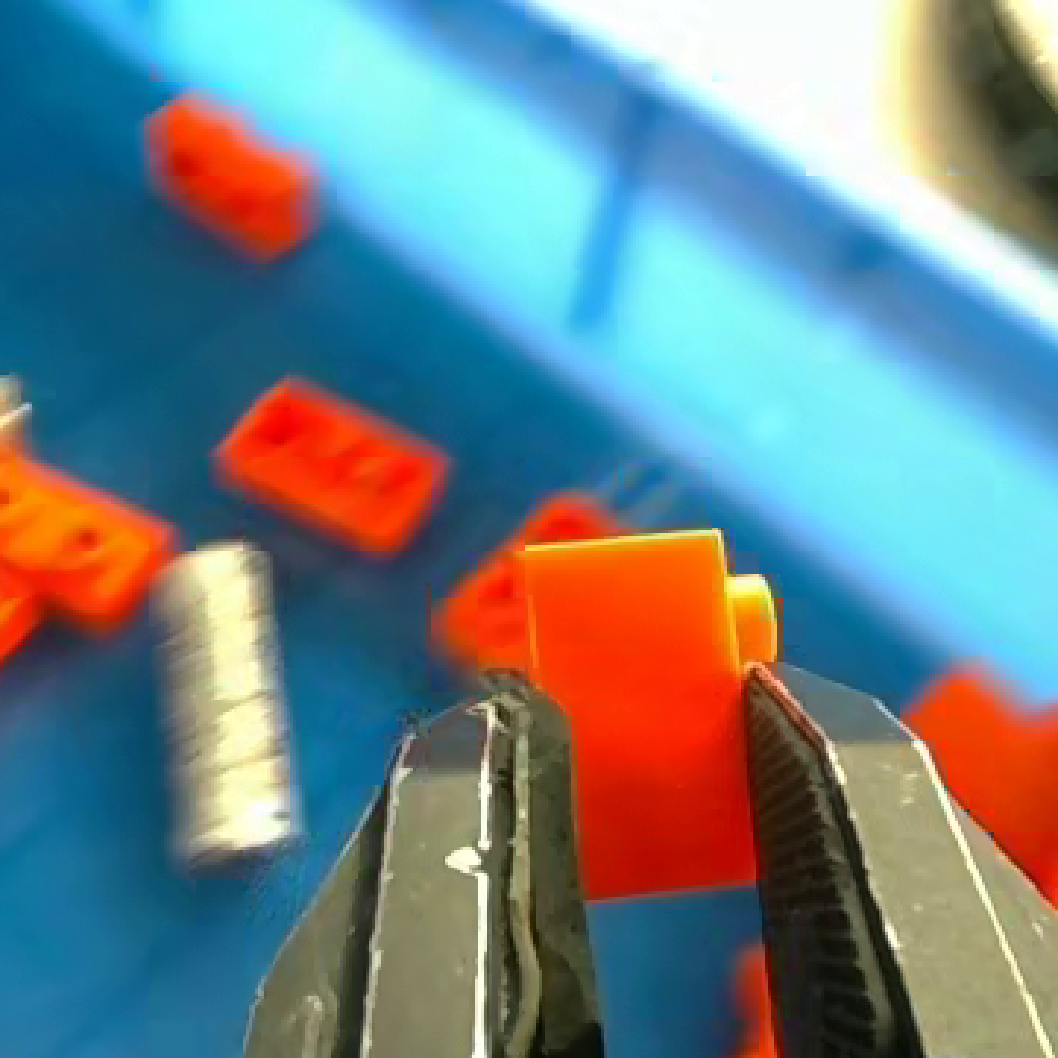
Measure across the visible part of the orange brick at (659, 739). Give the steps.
True span ~ 3.1 cm
Opposite edges: (642, 533), (673, 892)
Span in the image = sqrt((673 - 642)**2 + (892 - 533)**2) = 360 px
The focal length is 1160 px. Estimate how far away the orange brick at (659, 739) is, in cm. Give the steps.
Distance from the camera = focal length * true span / span in the image = 1160 * 3.1 / 360 = 10.0 cm
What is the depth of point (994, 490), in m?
0.165
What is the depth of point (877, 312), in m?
0.160
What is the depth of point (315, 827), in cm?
16.5
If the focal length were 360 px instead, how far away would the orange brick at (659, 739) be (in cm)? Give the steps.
Distance from the camera = focal length * true span / span in the image = 360 * 3.1 / 360 = 3.1 cm
